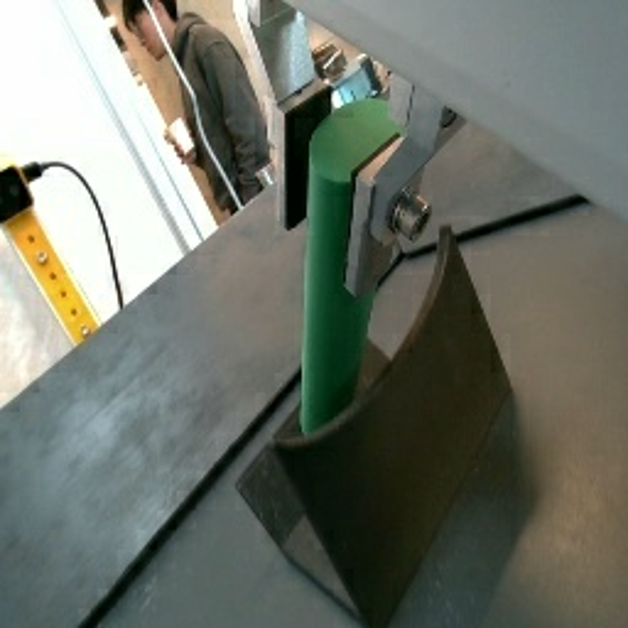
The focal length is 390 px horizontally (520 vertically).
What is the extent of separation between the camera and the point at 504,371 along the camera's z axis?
20.1 centimetres

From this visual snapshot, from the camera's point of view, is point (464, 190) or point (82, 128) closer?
point (464, 190)

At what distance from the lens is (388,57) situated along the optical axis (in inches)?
3.04

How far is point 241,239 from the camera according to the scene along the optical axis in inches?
19.46

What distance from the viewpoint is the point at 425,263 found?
16.35 inches

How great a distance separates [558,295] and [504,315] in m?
0.032

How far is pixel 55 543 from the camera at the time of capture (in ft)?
1.032

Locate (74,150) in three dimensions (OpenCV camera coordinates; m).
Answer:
(-0.311, -0.167, 0.510)

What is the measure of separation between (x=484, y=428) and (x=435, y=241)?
260mm

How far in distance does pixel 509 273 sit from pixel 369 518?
0.206 m

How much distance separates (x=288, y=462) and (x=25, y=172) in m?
0.467

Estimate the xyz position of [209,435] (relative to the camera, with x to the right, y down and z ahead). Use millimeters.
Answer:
(-91, 83, 358)

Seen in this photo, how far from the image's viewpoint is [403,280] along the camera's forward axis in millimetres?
419

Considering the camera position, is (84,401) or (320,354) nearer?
(320,354)

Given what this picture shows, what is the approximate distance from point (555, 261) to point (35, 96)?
1.974ft

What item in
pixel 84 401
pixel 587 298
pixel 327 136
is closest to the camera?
pixel 327 136

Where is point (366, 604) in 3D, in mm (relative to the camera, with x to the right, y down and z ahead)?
(23, 83, 147)

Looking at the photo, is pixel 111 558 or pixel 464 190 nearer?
pixel 111 558

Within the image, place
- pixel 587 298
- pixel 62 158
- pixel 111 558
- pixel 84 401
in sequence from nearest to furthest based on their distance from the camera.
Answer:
pixel 587 298
pixel 111 558
pixel 84 401
pixel 62 158

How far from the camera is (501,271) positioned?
29.8cm

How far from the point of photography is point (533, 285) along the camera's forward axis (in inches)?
10.12

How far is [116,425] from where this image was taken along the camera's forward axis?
1.202 ft

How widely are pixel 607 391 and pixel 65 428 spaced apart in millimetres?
419
